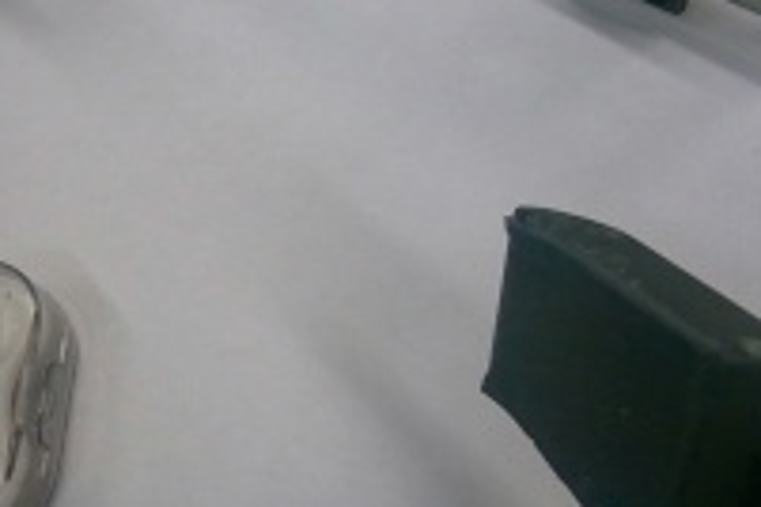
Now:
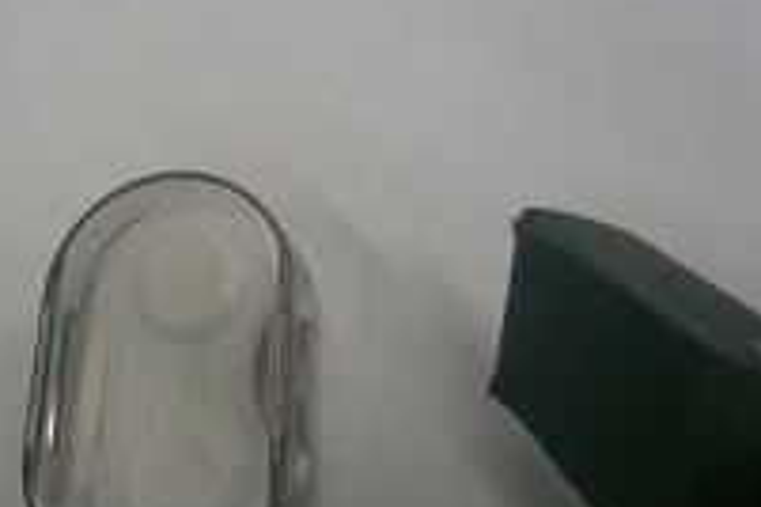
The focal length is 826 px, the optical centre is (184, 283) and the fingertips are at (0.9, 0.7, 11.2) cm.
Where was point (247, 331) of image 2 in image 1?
[13, 365]
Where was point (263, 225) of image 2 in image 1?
[26, 296]
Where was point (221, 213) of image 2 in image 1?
[5, 287]
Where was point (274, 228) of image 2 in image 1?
[38, 298]
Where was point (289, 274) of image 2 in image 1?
[38, 330]
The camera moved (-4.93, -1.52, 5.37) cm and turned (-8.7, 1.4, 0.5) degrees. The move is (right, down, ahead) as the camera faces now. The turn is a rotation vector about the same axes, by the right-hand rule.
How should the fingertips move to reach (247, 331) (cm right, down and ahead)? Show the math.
In image 1: (13, 365)
Lens distortion: small
Corrected for the turn = (13, 365) rotated by (8.7, -1.4, -0.5) degrees = (-7, 241)
Parallax in x = -7 - 247 = -254 px
Pixels from centre = -7 - 184 = -191 px
Depth = (focal length * move right - pixels from centre * move ahead) / parallax = (826 * (-4.93) - (-191) * 5.37) / (-254) = (-4072.18 - (-1025.67)) / (-254) = -3046.51 / (-254) = 12.0 cm
Right of the camera = (x - centre x) * depth / focal length = (247 - 184) * 12.0 / 826 = 0.9 cm
Down from the camera = (y - centre y) * depth / focal length = (331 - 283) * 12.0 / 826 = 0.7 cm
From the fingertips = (right, down, depth) - fingertips = (0.9, 0.7, 12.0) - (0.9, 0.7, 11.2) = (0.0, 0.0, 0.8) cm
Would the fingertips close on that exact spot? maybe
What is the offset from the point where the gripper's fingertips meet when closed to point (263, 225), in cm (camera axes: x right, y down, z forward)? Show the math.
In image 1: (26, 296)
Lens distortion: small
Corrected for the turn = (26, 296) rotated by (8.7, -1.4, -0.5) degrees = (3, 171)
Parallax in x = 3 - 263 = -260 px
Pixels from centre = 3 - 184 = -181 px
Depth = (focal length * move right - pixels from centre * move ahead) / parallax = (826 * (-4.93) - (-181) * 5.37) / (-260) = (-4072.18 - (-971.97)) / (-260) = -3100.21 / (-260) = 11.9 cm
Right of the camera = (x - centre x) * depth / focal length = (263 - 184) * 11.9 / 826 = 1.1 cm
Down from the camera = (y - centre y) * depth / focal length = (225 - 283) * 11.9 / 826 = -0.8 cm
From the fingertips = (right, down, depth) - fingertips = (1.1, -0.8, 11.9) - (0.9, 0.7, 11.2) = (0.2, -1.5, 0.7) cm
Would the fingertips close on that exact spot? maybe
